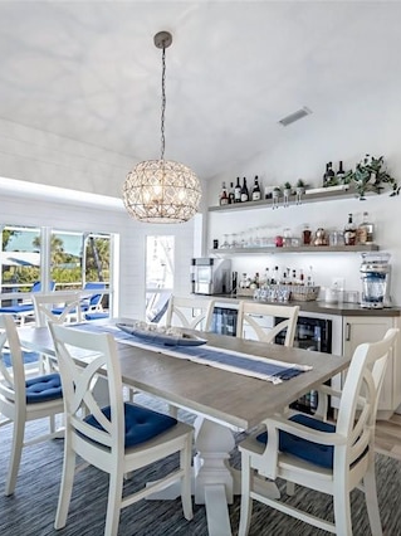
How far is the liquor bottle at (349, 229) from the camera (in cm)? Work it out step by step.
Edges: (350, 213), (349, 245)
Physical size ~ 31.2 cm
Size in the image = sqrt((350 - 349)**2 + (245 - 213)**2) = 32 px
Focal length ~ 380 px
Distance = focal length * physical size / size in the image = 380 * 31.2 / 32 = 370.5 cm
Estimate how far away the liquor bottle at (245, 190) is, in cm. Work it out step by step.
Edges: (244, 176), (245, 202)
Physical size ~ 29.7 cm
Size in the image = sqrt((245 - 244)**2 + (202 - 176)**2) = 26 px
Distance = focal length * physical size / size in the image = 380 * 29.7 / 26 = 434.1 cm
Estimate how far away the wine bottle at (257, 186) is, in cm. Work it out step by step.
Edges: (256, 175), (256, 201)
Physical size ~ 29.7 cm
Size in the image = 201 - 175 = 26 px
Distance = focal length * physical size / size in the image = 380 * 29.7 / 26 = 434.1 cm
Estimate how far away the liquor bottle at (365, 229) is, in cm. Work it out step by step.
Edges: (366, 211), (366, 244)
Physical size ~ 30.9 cm
Size in the image = 244 - 211 = 33 px
Distance = focal length * physical size / size in the image = 380 * 30.9 / 33 = 355.8 cm
